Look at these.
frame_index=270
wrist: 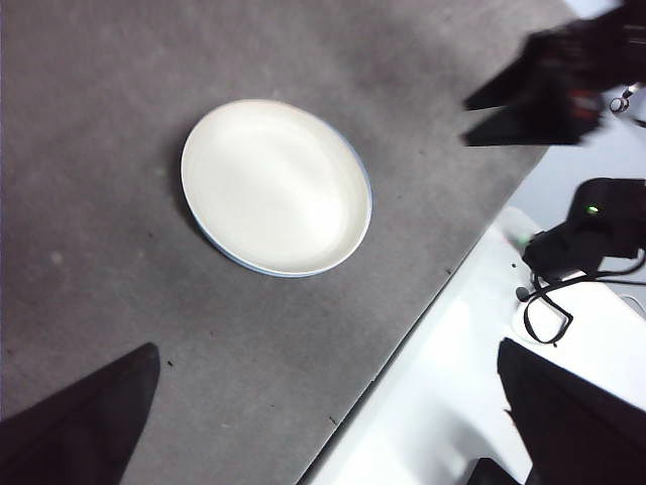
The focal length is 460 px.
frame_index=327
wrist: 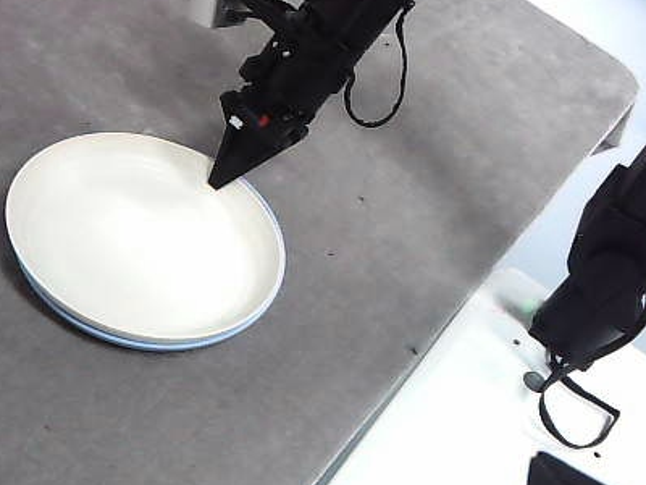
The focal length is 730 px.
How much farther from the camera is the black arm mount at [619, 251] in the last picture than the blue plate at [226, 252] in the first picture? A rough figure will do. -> 88 millimeters
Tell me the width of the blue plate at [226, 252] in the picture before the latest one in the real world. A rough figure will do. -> 207 millimeters
